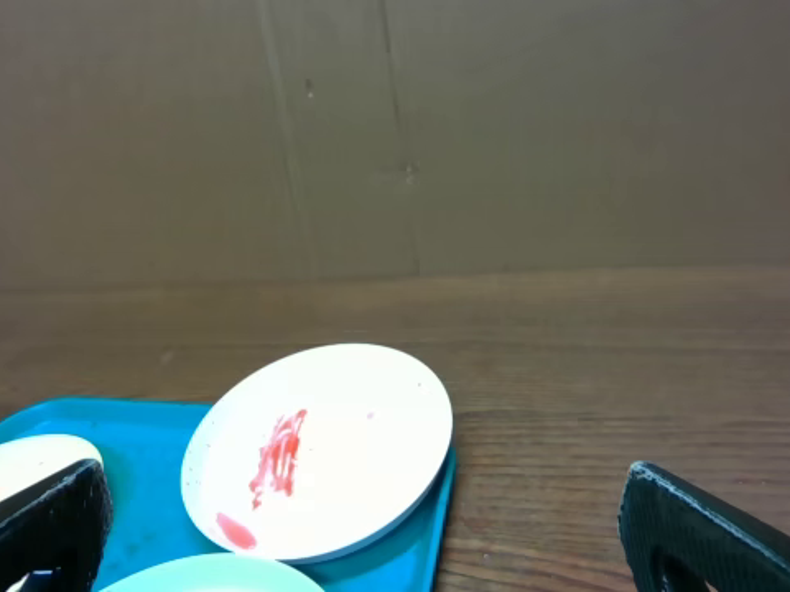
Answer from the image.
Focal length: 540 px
Operator: how far do I still have to push forward to be even with the white plate @ (320, 453)
Robot: 0.216m
Operator: Which side would I find the white plate @ (320, 453) on relative to my fingers, left or right?
Robot: left
